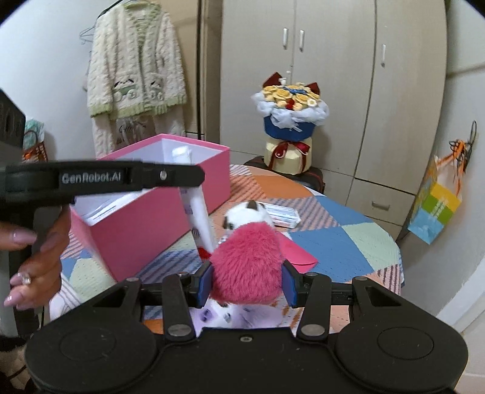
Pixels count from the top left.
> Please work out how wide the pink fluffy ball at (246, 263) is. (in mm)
I'd say 42 mm.
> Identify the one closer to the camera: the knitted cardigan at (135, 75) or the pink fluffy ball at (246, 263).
The pink fluffy ball, I think.
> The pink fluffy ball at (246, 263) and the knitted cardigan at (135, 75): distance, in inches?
Roughly 45.1 in.
